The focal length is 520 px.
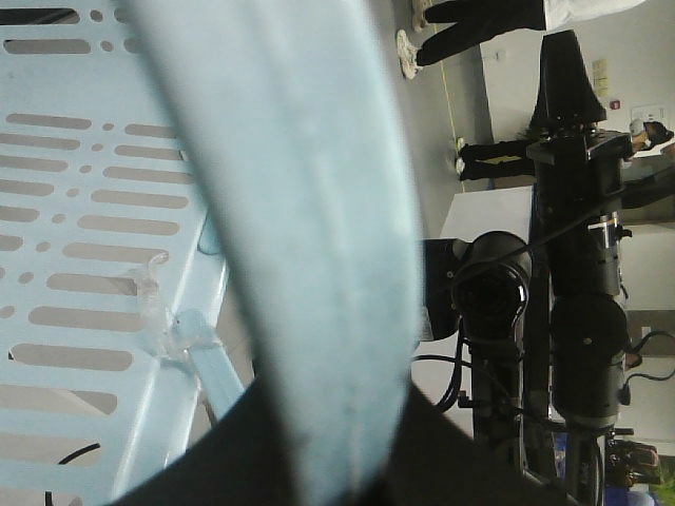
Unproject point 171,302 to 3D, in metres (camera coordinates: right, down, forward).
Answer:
(-0.072, 0.032, 0.243)

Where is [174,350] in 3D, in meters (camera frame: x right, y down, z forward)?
(-0.066, 0.052, 0.229)

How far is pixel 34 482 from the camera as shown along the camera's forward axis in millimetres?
197

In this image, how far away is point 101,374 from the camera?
0.22 meters

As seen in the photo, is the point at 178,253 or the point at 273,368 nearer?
the point at 273,368

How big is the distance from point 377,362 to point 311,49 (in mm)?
38

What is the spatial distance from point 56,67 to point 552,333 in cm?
38.4

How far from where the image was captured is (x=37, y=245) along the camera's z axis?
0.827 ft

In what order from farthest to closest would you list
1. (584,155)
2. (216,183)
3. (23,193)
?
(584,155)
(23,193)
(216,183)

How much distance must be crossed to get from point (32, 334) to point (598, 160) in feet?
1.15

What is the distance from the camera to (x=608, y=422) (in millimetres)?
389

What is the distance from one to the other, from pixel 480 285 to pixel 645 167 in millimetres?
172

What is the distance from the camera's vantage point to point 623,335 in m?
0.37

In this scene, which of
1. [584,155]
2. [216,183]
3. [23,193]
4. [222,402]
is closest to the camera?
[216,183]

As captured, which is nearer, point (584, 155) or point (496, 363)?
point (584, 155)

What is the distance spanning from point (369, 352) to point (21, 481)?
194 mm

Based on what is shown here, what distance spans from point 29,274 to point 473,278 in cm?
35.9

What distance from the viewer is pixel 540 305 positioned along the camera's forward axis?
422 mm

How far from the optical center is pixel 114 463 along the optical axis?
0.673ft

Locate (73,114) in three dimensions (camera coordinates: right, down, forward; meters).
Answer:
(-0.147, -0.069, 0.304)

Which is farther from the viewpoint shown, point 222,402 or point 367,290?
point 222,402

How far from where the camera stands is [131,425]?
21.5cm

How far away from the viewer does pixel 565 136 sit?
36.0cm
